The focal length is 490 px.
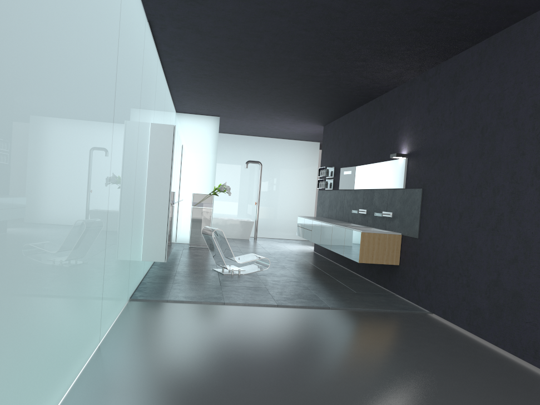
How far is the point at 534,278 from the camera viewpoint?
5.14 metres

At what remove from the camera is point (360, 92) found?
10.0m

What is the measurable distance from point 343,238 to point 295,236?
30.7ft

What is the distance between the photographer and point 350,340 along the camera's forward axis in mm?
5550

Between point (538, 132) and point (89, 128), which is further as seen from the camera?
point (538, 132)

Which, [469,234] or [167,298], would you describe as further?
[167,298]

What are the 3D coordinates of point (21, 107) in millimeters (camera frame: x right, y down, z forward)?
(-1179, -452, 2357)

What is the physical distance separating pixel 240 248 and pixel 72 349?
10.5 meters

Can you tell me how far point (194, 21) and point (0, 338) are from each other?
5.32m

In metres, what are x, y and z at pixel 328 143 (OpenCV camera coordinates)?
(1.68, -1.67, 14.11)

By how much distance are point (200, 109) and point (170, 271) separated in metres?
5.74

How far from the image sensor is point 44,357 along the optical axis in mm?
2970

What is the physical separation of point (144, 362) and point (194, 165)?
34.1 ft

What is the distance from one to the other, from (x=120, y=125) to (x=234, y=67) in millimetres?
4083

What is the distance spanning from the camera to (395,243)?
336 inches

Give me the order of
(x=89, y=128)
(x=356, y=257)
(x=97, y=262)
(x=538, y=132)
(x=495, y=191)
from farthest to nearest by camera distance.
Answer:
1. (x=356, y=257)
2. (x=495, y=191)
3. (x=538, y=132)
4. (x=97, y=262)
5. (x=89, y=128)

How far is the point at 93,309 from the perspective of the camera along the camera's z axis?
14.3 ft

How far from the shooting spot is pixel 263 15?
623 cm

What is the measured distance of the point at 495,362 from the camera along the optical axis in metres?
5.13

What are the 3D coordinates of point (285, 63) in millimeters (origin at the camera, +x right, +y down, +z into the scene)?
(260, -2324, 8302)

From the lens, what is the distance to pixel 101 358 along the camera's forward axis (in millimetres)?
4378

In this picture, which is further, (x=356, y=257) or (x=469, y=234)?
(x=356, y=257)

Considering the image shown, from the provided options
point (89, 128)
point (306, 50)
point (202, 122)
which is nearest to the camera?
point (89, 128)
